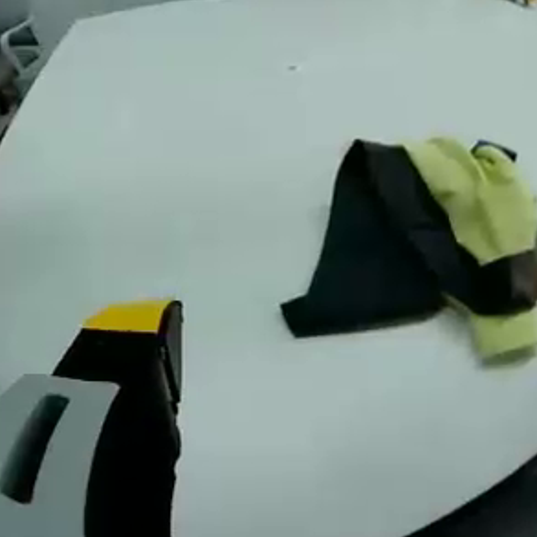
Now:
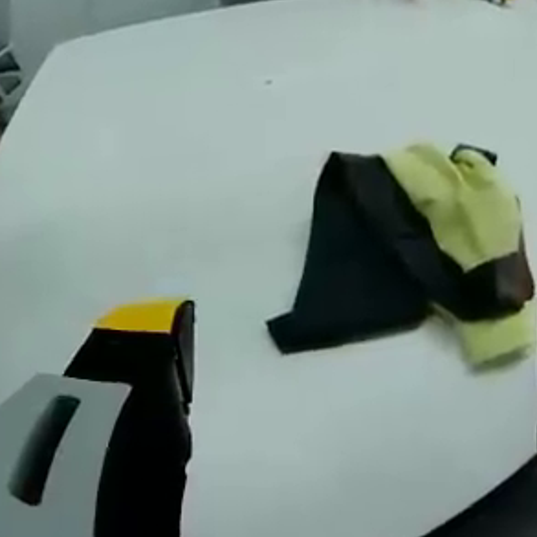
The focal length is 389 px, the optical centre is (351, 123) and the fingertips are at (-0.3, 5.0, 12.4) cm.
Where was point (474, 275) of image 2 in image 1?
[489, 269]
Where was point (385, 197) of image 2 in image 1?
[406, 187]
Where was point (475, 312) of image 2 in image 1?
[489, 306]
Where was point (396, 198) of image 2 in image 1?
[417, 189]
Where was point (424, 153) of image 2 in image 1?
[446, 146]
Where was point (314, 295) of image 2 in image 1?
[329, 281]
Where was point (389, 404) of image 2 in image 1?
[398, 393]
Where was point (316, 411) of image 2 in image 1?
[324, 396]
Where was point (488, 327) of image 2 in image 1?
[500, 322]
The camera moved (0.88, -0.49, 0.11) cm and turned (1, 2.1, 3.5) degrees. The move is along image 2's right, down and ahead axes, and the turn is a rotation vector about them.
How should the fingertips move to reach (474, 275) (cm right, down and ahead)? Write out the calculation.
In image 1: (489, 269)
Lens distortion: too large to triangulate
Depth by eye ≈ 25.2 cm
Right of the camera ≈ 8.7 cm
Down from the camera ≈ 10.8 cm
From the fingertips = (right, down, depth) − fingertips = (8.7, 10.8, 25.2) − (-0.3, 5.0, 12.4) = (9.0, 5.8, 12.8) cm
Between the fingers? no
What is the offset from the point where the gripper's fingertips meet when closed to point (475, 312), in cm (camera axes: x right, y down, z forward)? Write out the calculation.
In image 1: (489, 306)
Lens distortion: too large to triangulate
Depth by eye ≈ 24.1 cm
Right of the camera ≈ 8.8 cm
Down from the camera ≈ 13.3 cm
From the fingertips = (right, down, depth) − fingertips = (8.8, 13.3, 24.1) − (-0.3, 5.0, 12.4) = (9.1, 8.3, 11.7) cm
Between the fingers? no
